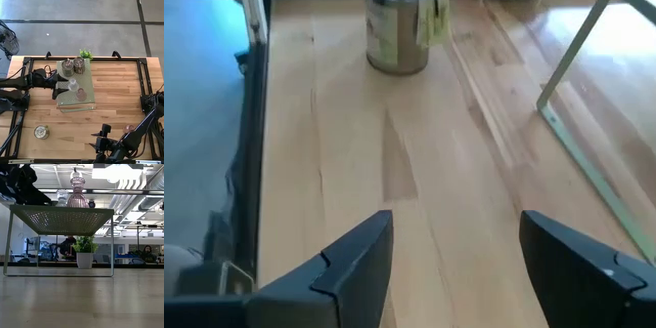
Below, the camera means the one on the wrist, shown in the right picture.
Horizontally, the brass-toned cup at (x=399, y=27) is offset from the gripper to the left.
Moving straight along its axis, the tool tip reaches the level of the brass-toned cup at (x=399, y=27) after 10.9 inches.
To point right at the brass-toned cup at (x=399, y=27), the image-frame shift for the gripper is up.
